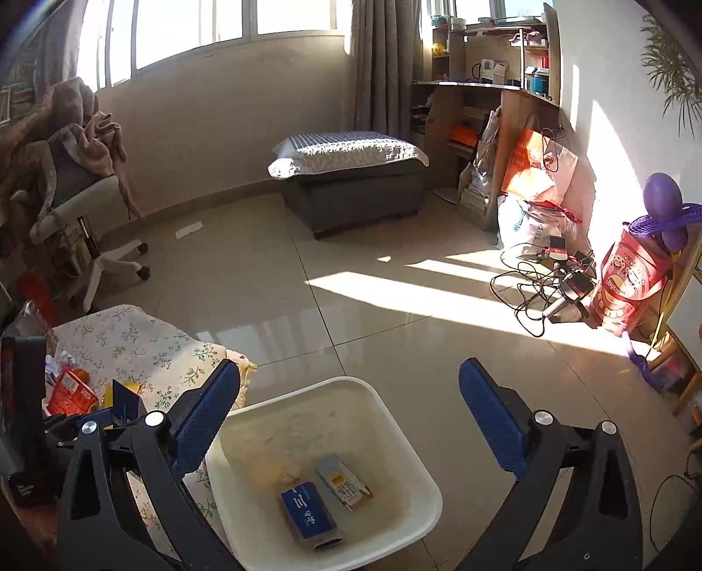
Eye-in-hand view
- I want the one farther from the camera, point (281, 381) or point (365, 271). Answer in a sentence.
- Of point (281, 381) and point (365, 271), the one with the larger depth is point (365, 271).
- Does the camera see point (453, 209) from a shorter distance than point (463, 243)?
- No.
- Please tell me the depth of point (152, 260) as seen from the camera. [mm] Answer in a sentence.
- The image puts point (152, 260) at a depth of 1090 mm.
